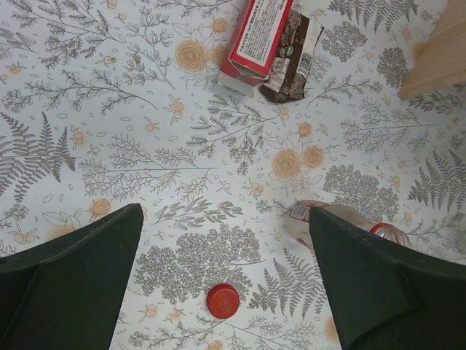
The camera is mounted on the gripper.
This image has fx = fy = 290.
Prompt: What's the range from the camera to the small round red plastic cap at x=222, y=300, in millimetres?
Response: 343 millimetres.

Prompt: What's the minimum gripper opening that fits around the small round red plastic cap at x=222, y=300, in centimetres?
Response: 4.0 centimetres.

